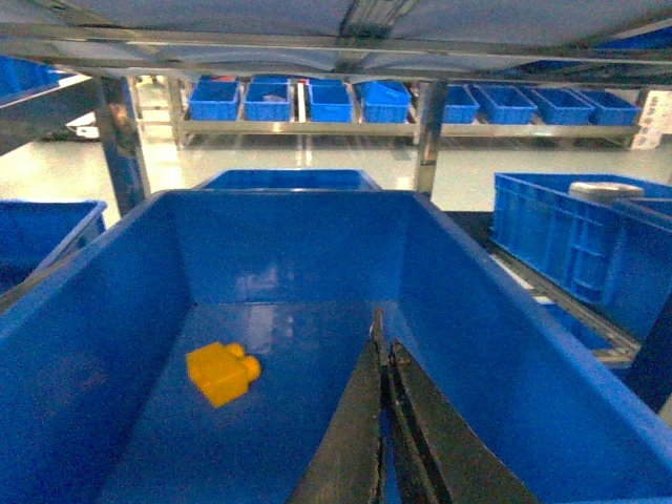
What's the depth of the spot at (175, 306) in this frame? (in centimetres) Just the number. 54.7
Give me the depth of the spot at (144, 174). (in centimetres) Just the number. 91.3
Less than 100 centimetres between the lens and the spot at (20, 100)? yes
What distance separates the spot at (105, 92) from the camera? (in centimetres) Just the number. 80.0
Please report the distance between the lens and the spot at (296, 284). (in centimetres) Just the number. 61.8
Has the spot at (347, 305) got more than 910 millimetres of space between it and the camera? no
